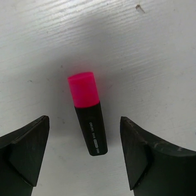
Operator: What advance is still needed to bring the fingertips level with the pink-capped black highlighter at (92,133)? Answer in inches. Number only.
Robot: 0.3
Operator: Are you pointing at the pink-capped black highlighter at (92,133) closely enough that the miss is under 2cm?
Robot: Nope
